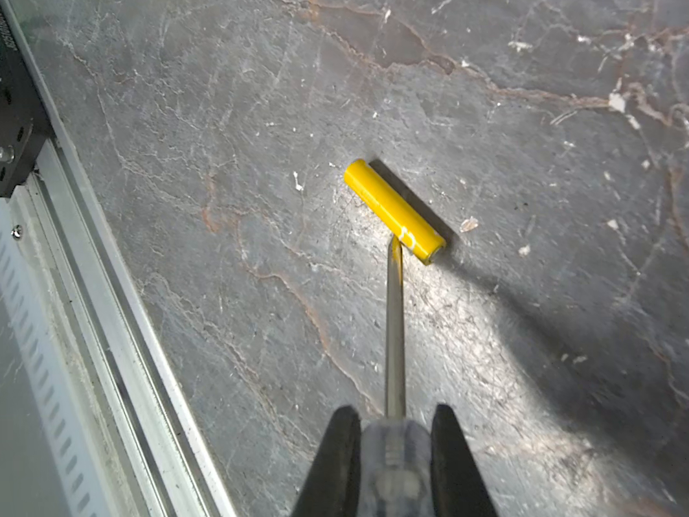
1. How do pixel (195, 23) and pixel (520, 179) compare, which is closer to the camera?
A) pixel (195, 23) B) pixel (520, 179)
B)
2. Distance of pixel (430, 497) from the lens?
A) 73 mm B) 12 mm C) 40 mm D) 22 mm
A)
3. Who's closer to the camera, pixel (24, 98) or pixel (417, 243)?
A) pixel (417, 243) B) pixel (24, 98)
A)
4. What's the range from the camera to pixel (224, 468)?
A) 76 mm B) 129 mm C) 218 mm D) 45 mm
C)
